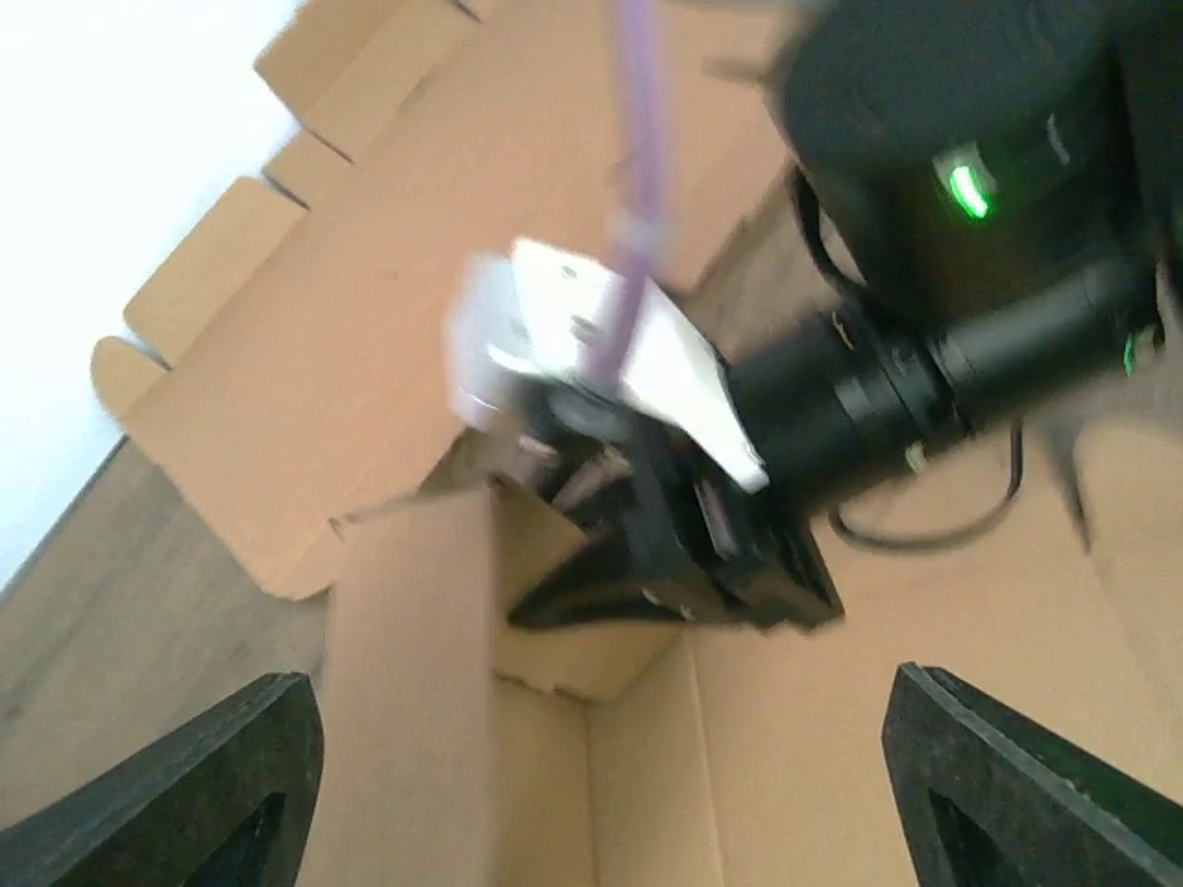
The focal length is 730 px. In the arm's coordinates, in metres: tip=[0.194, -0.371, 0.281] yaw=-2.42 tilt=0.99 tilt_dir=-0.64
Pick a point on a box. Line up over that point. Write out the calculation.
Box: at (732, 771)
Where the gripper would land: (789, 817)
Gap right in the image ≈ -0.023 m
Gap up in the image ≈ 0.019 m
Image right, in the arm's axes = (cos(yaw), sin(yaw)) = (cos(-2.42), sin(-2.42)) = (-0.751, -0.661)
Image up, in the arm's axes = (-sin(yaw), cos(yaw)) = (0.661, -0.751)
Move = gap right · image right + gap up · image up = -0.023 · (-0.751, -0.661) + 0.019 · (0.661, -0.751) = (0.030, 0.001) m
Goal = tip + move = (0.194, -0.371) + (0.030, 0.001) = (0.224, -0.370) m
Length of the move = √(0.030² + 0.001²) = 0.030 m
Lined up to begin with (within 0.02 m)? 0.030 ≥ 0.02, so no
